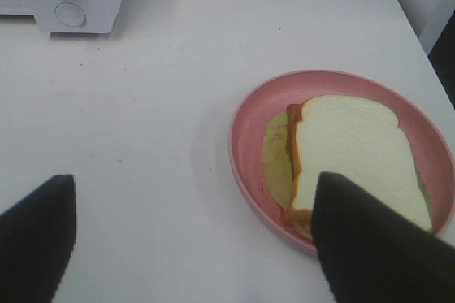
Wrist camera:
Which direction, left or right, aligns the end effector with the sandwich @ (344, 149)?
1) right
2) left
1
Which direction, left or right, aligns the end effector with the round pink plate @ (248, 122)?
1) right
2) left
1
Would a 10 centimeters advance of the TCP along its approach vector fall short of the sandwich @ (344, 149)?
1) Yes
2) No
1
